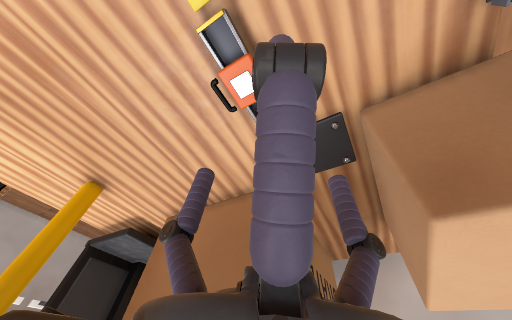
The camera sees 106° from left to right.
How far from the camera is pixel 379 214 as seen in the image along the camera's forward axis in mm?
764

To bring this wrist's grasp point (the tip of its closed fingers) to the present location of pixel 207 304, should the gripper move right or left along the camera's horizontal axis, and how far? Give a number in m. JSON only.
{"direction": "left", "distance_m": 0.020}

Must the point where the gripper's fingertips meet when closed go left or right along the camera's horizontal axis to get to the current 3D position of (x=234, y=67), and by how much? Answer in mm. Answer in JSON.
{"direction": "left", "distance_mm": 53}

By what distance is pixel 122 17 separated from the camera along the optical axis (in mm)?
371

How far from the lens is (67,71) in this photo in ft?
1.48

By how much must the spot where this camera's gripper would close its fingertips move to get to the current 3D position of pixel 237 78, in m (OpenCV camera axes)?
(-0.048, -0.151, 0.251)

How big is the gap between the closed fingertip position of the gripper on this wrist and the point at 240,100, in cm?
31.4

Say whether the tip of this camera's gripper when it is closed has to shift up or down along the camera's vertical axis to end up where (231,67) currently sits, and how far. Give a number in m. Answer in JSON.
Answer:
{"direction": "up", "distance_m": 0.169}

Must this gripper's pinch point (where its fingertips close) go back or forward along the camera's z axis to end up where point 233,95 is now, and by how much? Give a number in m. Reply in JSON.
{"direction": "forward", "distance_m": 0.280}

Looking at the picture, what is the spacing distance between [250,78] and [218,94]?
2.94 inches

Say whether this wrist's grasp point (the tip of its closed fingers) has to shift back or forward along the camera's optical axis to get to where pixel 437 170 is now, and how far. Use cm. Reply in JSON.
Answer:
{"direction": "forward", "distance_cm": 15.8}

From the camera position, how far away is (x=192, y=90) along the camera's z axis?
46.2 cm

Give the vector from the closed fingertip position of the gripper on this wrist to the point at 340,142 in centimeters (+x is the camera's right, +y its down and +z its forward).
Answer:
(21.7, -3.8, 39.3)

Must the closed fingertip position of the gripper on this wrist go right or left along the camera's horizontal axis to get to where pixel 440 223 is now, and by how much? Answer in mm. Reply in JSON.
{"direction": "right", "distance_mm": 227}

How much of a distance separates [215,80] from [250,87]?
0.07 metres

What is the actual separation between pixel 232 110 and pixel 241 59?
10.5 centimetres

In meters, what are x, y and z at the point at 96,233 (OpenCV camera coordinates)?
(-2.419, 1.115, 2.939)

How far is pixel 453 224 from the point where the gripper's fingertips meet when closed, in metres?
0.28

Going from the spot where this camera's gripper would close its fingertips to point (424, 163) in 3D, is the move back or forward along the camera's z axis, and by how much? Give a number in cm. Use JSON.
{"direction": "forward", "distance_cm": 17.4}

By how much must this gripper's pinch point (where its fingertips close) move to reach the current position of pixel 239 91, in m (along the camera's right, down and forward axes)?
(-0.045, -0.132, 0.269)
